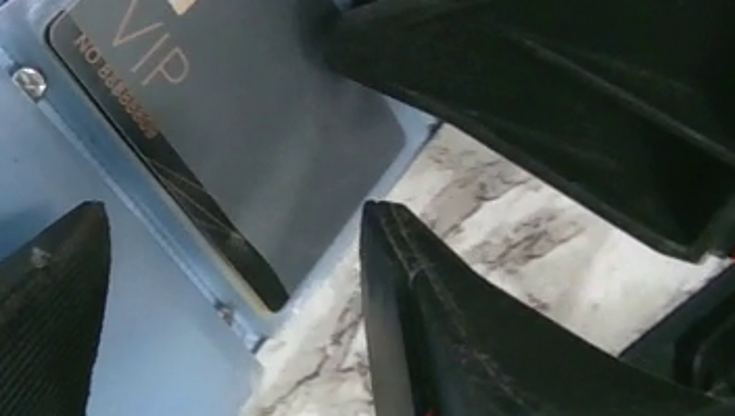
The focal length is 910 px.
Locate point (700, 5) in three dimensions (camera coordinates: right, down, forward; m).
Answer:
(0.055, -0.034, 0.153)

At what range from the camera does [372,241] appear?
0.13m

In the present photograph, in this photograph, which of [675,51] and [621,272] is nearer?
[675,51]

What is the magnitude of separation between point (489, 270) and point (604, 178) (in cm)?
9.3

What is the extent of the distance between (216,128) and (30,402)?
93 mm

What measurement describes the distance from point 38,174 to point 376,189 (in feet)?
0.28

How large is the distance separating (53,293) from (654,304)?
0.892 ft

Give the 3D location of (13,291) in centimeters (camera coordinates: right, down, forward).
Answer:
(-4.0, 0.9, 9.9)

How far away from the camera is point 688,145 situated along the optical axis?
170 millimetres

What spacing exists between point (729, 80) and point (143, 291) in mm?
113

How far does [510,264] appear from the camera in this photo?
274 mm

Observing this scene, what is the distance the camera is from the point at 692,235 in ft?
0.56

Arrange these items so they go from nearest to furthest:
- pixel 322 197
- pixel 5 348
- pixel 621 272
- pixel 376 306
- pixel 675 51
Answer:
1. pixel 5 348
2. pixel 376 306
3. pixel 675 51
4. pixel 322 197
5. pixel 621 272

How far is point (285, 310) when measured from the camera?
0.670 feet

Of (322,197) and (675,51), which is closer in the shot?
(675,51)

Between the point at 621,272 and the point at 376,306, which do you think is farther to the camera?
the point at 621,272

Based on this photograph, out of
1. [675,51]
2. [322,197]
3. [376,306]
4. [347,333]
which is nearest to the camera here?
[376,306]

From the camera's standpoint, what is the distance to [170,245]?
178 millimetres

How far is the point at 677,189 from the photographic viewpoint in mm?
173

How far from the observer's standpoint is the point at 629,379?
0.266 feet

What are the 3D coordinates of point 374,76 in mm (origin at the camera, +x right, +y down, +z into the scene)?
(1, -27, 182)

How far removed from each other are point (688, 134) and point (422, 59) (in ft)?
0.16

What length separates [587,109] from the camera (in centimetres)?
17.3
